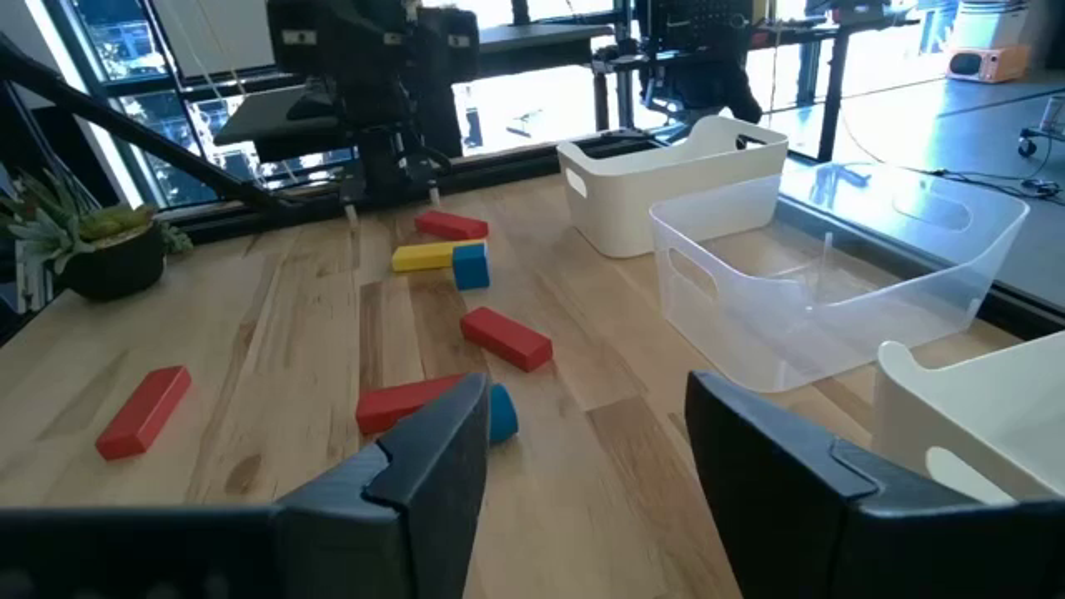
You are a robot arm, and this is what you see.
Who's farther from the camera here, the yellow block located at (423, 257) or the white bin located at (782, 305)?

The yellow block

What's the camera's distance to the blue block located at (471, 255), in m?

0.473 m

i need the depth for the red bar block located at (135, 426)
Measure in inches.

13.3 in

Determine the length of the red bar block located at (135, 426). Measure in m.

0.078 m

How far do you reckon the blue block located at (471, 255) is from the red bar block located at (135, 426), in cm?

26.7 cm

